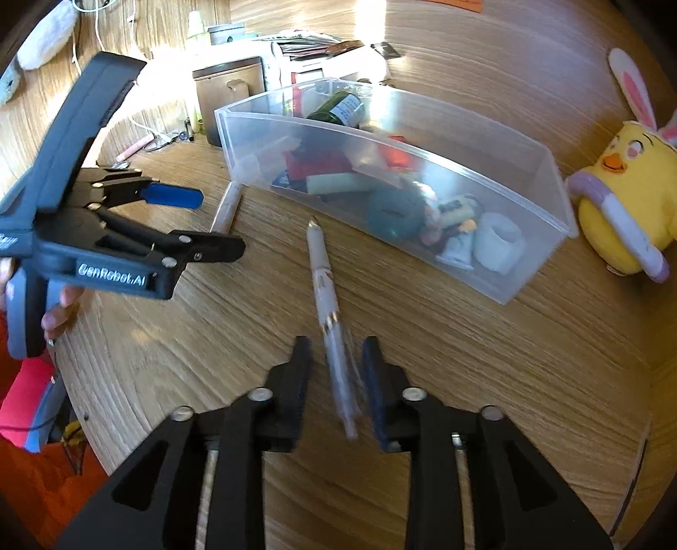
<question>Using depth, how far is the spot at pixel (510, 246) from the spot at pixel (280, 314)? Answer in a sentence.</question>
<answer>I'd say 13.3 centimetres.</answer>
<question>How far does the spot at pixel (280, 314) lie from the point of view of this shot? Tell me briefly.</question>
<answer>Maybe 14.4 centimetres.</answer>
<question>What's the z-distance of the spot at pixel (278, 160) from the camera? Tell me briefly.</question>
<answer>About 17.7 centimetres.</answer>
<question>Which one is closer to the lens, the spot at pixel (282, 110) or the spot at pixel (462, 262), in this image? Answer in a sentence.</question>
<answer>That would be the spot at pixel (462, 262).</answer>
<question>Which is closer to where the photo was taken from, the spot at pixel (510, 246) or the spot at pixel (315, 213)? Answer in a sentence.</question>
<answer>That would be the spot at pixel (510, 246).</answer>
